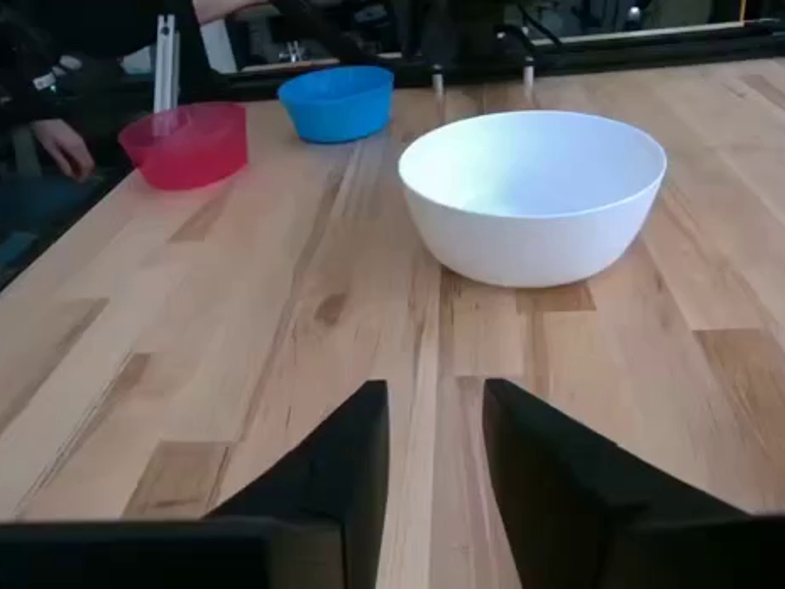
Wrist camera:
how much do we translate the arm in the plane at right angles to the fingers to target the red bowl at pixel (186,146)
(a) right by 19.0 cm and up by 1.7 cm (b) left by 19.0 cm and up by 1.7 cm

b

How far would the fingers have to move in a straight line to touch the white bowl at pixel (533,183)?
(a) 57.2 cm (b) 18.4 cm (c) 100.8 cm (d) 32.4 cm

d

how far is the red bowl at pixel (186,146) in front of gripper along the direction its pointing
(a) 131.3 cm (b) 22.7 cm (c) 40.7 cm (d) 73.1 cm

c

